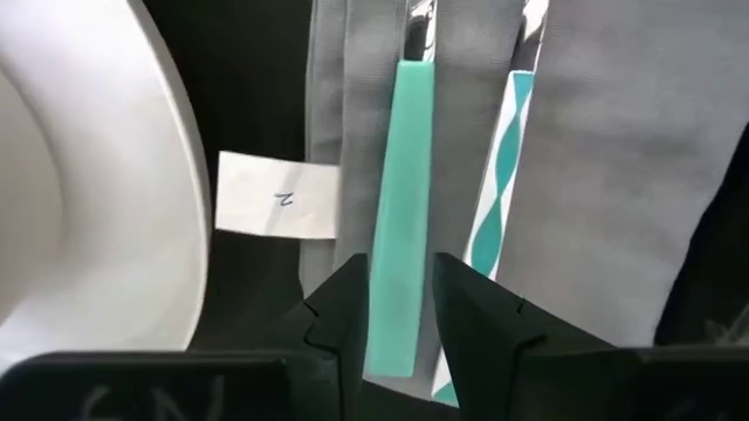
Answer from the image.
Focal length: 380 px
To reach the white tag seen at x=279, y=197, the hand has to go left.
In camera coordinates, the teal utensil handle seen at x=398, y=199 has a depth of 12 cm.
